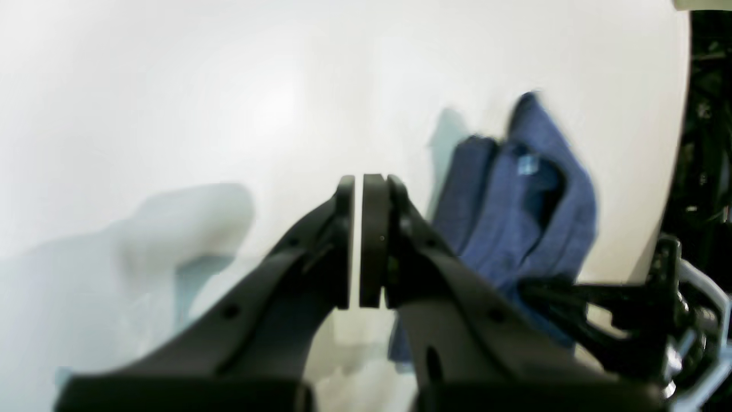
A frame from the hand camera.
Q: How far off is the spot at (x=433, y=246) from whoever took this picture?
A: 85 millimeters
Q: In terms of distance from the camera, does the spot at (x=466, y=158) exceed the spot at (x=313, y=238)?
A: Yes
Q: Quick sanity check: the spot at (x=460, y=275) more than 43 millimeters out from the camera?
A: Yes
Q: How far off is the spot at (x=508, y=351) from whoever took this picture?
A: 54 millimeters
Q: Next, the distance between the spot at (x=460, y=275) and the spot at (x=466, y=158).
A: 194 millimeters
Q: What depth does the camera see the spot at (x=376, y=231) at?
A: 94 millimeters
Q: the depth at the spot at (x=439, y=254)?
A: 81 millimeters
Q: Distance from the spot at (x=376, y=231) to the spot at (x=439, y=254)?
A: 22 millimeters
